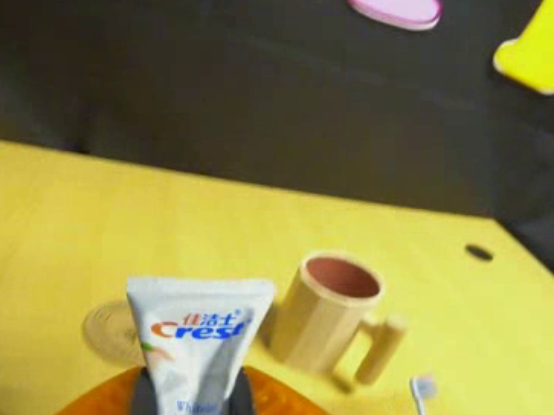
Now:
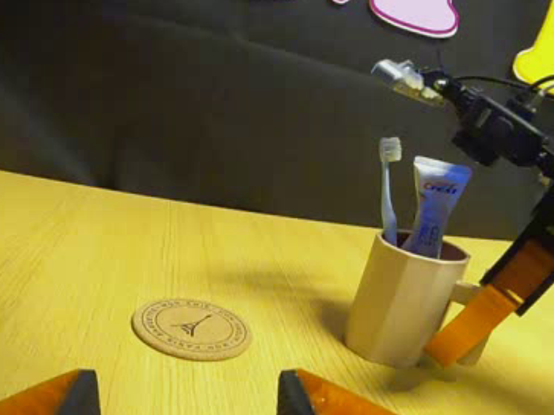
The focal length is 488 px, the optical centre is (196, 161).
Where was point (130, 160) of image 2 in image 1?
[98, 133]
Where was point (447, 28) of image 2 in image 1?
[428, 19]
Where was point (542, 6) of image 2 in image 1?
[535, 0]
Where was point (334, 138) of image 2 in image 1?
[301, 116]
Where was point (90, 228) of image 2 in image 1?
[56, 210]
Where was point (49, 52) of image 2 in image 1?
[16, 34]
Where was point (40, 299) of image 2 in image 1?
[6, 300]
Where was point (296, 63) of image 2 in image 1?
[263, 48]
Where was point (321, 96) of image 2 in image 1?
[286, 81]
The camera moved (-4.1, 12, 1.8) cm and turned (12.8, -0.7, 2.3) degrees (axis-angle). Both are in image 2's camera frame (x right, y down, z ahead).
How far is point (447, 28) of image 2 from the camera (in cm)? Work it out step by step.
Same point in image 1: (428, 19)
Lens distortion: too large to triangulate
Depth ~ 61.5 cm
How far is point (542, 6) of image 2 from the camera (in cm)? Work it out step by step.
Same point in image 1: (535, 0)
Lens distortion: too large to triangulate
Depth ~ 60.5 cm
